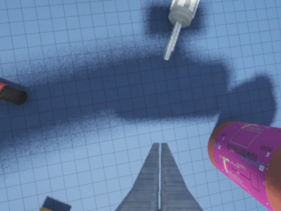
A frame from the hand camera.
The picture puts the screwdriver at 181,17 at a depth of 164 millimeters.
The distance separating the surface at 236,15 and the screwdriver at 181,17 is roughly 74 millimeters.
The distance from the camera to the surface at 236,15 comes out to 186 millimeters.
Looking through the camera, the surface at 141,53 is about 185 millimeters away.
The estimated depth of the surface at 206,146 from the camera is 184 millimeters.
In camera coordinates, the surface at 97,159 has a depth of 184 millimeters.
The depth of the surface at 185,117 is 184 millimeters.
